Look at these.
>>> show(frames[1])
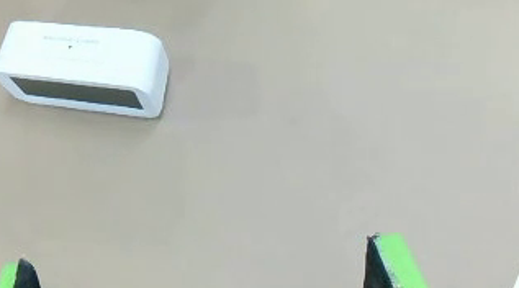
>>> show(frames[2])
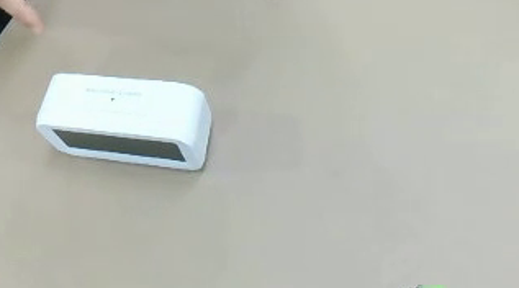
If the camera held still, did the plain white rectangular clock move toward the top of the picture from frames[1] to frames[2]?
No.
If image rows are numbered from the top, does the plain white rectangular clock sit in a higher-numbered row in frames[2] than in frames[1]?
Yes.
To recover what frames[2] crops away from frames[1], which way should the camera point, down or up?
Down.
